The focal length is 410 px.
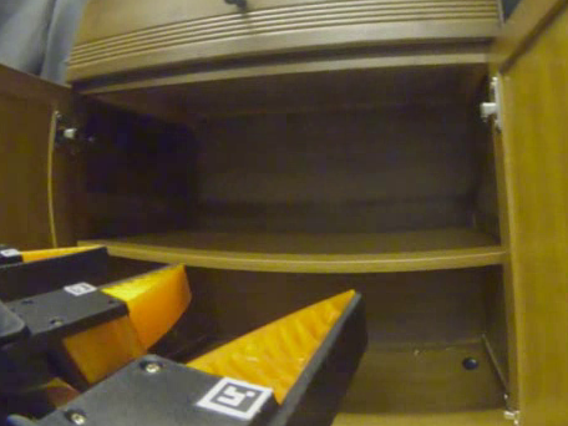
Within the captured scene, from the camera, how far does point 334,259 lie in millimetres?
424

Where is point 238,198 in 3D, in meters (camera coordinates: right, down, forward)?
(-0.092, -0.029, 0.805)

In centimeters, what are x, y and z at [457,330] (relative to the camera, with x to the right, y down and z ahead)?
(30.8, 27.2, 70.1)

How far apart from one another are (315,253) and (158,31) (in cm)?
34.5

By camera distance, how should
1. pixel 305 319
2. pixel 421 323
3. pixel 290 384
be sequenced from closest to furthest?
pixel 290 384 < pixel 305 319 < pixel 421 323

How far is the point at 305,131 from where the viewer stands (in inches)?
29.20

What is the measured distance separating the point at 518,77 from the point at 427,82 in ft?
0.632

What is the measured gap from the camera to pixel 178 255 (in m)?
0.476

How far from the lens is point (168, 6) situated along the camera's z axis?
41.7 centimetres

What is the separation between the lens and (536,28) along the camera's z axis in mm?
190

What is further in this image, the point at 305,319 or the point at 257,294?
the point at 257,294

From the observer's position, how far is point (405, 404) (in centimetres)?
51.4

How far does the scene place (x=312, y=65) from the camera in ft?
1.228

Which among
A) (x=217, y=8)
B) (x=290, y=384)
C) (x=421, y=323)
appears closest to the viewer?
(x=290, y=384)

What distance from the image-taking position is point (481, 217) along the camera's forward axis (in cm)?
56.6

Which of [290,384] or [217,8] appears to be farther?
[217,8]

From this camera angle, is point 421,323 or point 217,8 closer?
point 217,8

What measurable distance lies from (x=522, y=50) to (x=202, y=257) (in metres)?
0.412

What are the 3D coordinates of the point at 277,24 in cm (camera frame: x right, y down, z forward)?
(-2.1, -21.1, 37.2)

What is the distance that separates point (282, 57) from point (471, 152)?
44.7cm

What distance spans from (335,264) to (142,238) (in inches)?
13.26

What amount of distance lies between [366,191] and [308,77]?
14.50 inches

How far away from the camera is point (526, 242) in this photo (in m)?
0.276
